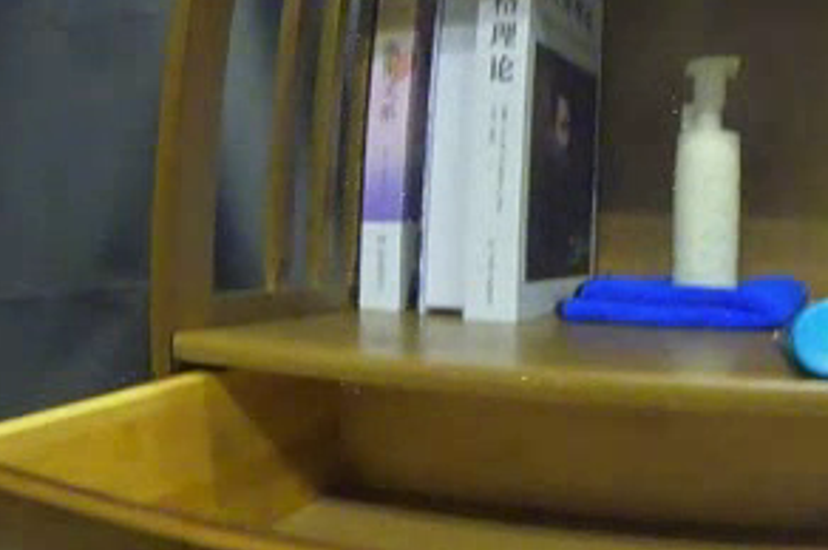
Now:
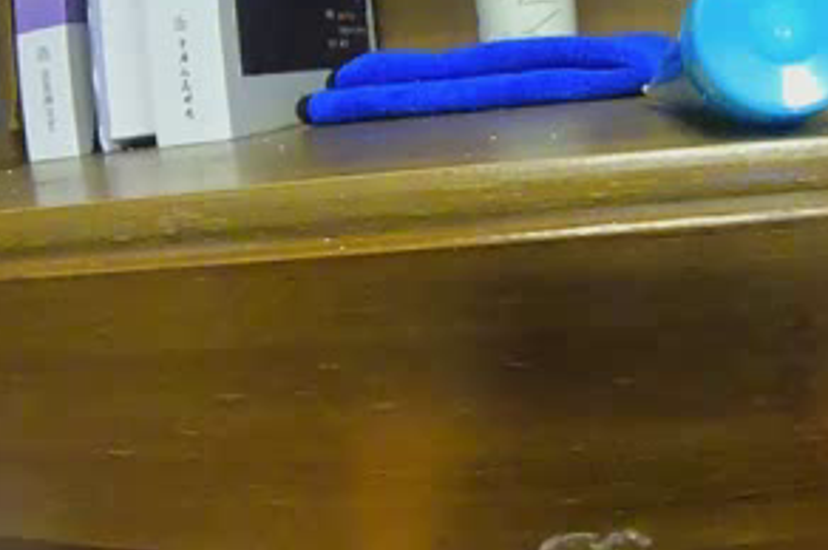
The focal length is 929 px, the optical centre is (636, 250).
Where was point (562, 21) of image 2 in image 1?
[728, 273]
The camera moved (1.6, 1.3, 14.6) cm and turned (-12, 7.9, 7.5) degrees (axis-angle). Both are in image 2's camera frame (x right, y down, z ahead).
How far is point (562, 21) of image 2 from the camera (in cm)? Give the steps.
Same point in image 1: (728, 273)
Lens distortion: too large to triangulate
Estimated depth ≈ 43.9 cm
